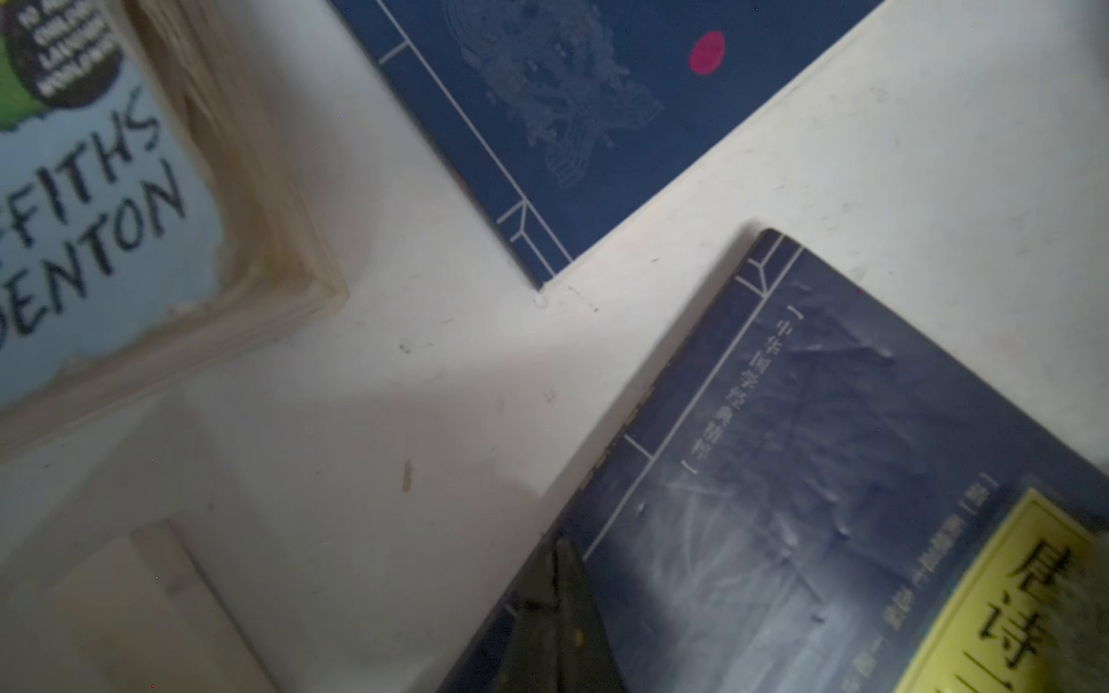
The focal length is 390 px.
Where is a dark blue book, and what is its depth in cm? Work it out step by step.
Pixel: (780, 521)
Endpoints: (639, 410), (929, 627)
Size in the image = sqrt((929 - 639)^2 + (627 - 410)^2) = 362 px
Physical size ≈ 8.7 cm
Distance = focal length * physical size / size in the image = 390 * 8.7 / 362 = 9.4 cm
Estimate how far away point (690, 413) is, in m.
0.10
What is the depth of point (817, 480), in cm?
9.8
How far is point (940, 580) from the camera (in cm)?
9.6
